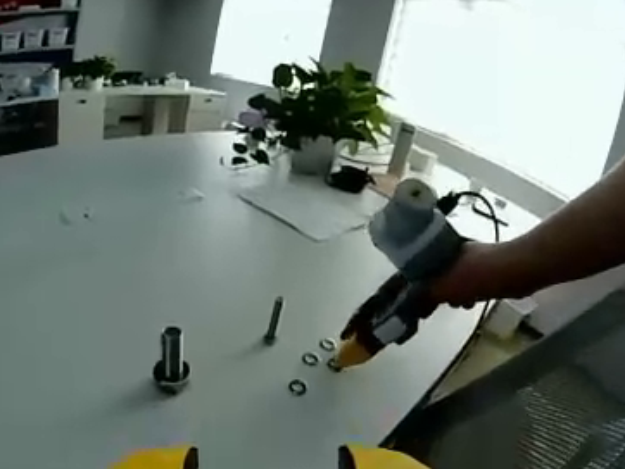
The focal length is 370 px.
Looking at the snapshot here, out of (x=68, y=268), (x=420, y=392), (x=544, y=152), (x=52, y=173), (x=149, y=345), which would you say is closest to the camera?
(x=149, y=345)

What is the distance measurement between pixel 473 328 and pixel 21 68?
19.149ft

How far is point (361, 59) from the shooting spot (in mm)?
2791

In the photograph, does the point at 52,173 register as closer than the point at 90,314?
No

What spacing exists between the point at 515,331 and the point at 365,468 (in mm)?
2611

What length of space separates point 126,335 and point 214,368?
4.28 inches

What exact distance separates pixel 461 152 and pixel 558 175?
752mm

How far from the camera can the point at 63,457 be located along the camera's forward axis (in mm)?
204

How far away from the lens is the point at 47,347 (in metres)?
0.30

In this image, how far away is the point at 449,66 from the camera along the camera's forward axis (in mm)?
2472

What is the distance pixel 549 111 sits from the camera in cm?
208.2

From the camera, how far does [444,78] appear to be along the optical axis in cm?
252.5

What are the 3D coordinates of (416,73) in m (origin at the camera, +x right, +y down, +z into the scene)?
(0.856, -1.302, 2.644)

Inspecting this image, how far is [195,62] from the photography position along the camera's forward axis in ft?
14.62

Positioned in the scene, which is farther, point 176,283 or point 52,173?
point 52,173

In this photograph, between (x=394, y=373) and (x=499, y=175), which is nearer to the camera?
(x=394, y=373)

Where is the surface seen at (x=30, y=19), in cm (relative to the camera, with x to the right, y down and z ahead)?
(-380.6, -336.1, 338.7)

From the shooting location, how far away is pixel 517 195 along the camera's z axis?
7.599 feet

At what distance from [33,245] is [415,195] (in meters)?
0.55

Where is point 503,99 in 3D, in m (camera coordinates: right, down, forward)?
(1.407, -1.025, 2.286)

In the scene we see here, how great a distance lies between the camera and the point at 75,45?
398.3 centimetres

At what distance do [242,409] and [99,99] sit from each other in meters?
3.14

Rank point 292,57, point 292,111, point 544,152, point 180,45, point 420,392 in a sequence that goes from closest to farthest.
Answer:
point 420,392 < point 292,111 < point 544,152 < point 292,57 < point 180,45
